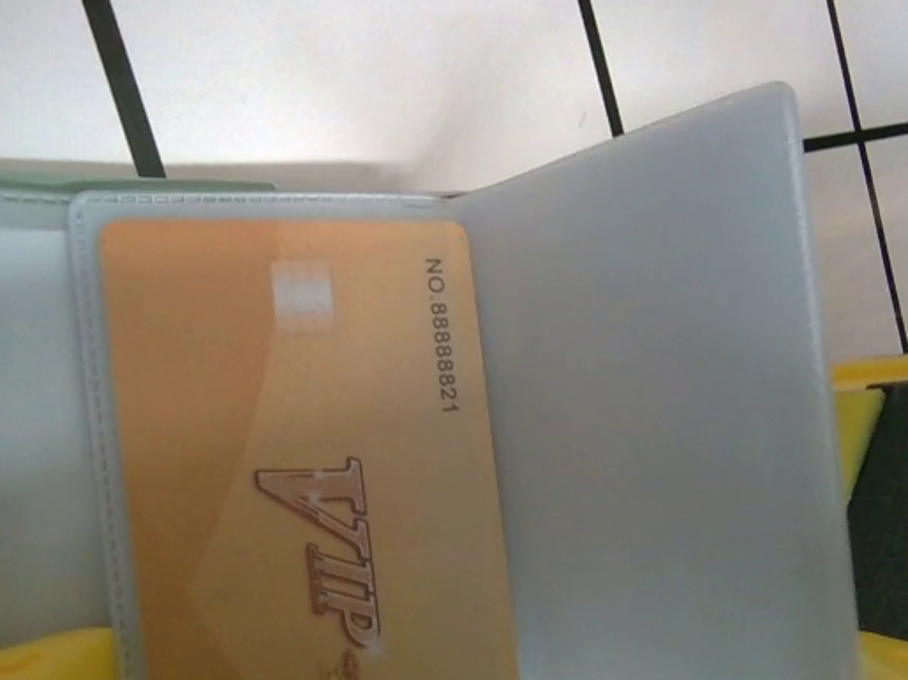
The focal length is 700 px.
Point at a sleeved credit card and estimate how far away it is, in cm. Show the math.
Pixel: (297, 363)
Opposite edges: (131, 531), (496, 490)
Span in the image = sqrt((496 - 131)**2 + (531 - 490)**2) = 367 px
Physical span ~ 5.4 cm
Depth = focal length * physical span / span in the image = 700 * 5.4 / 367 = 10.3 cm
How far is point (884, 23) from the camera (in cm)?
21.5
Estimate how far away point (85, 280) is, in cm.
9.3
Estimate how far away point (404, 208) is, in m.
0.116
